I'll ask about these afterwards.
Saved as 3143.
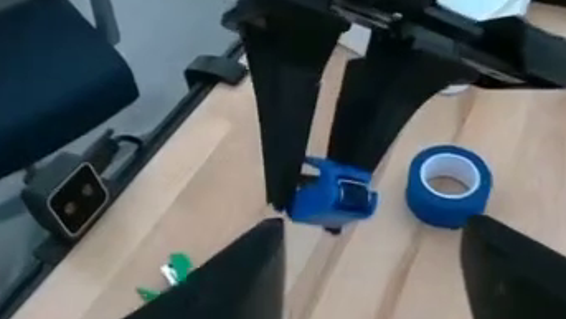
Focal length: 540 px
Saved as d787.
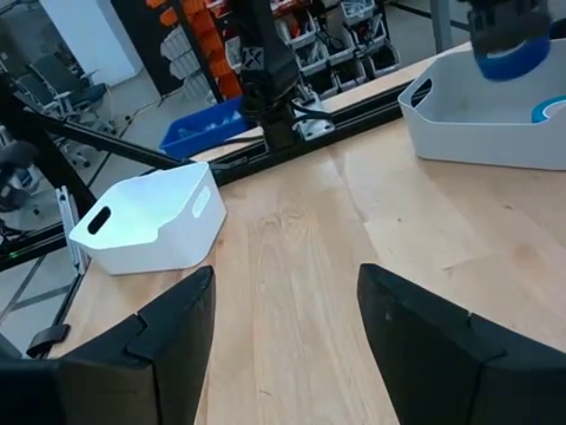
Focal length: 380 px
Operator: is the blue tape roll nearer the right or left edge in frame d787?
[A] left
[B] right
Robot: B
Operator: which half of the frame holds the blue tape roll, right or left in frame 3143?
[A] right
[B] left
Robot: A
